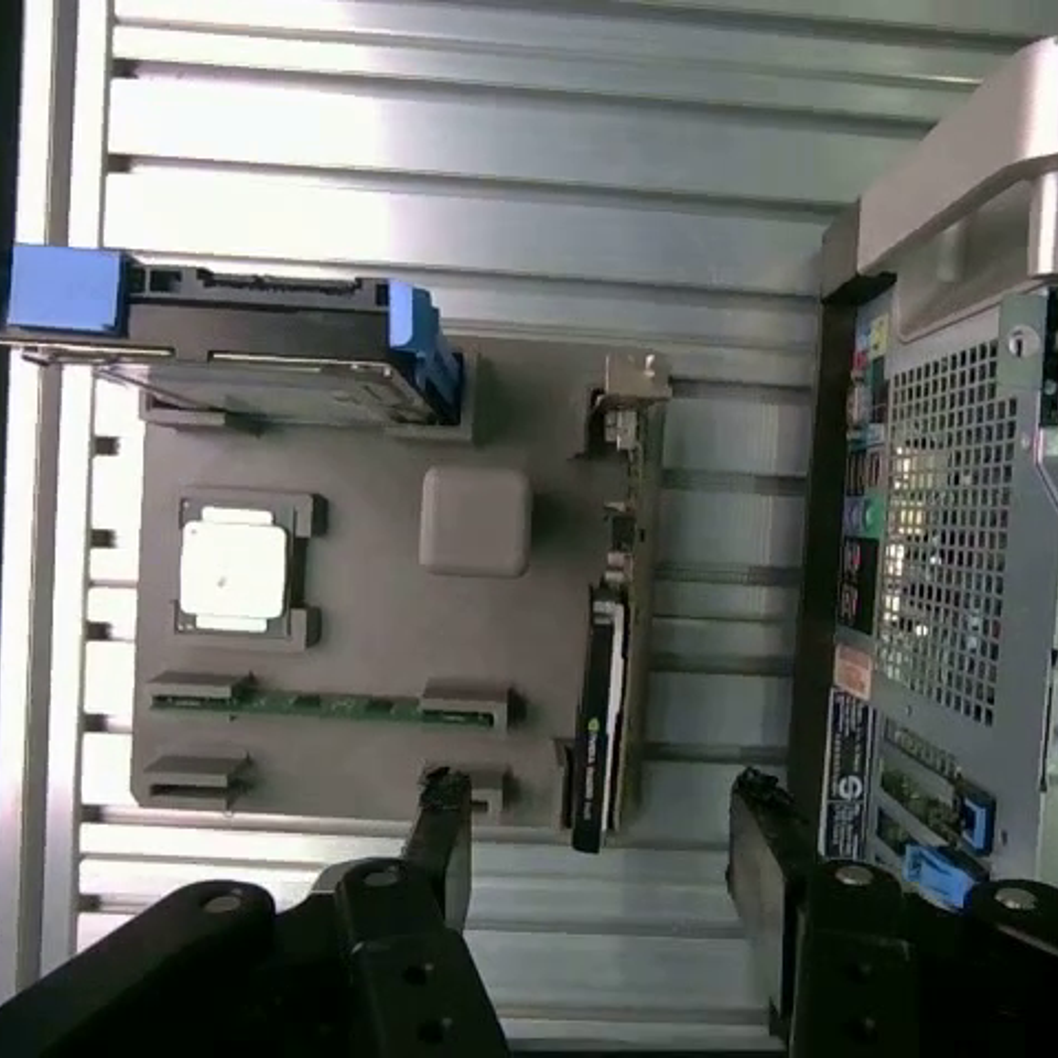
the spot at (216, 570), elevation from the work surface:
2.3 centimetres.
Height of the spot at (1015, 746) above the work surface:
15.4 centimetres.
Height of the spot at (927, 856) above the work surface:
12.5 centimetres.
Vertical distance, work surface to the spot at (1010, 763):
15.2 centimetres.
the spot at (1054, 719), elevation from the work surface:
16.7 centimetres.
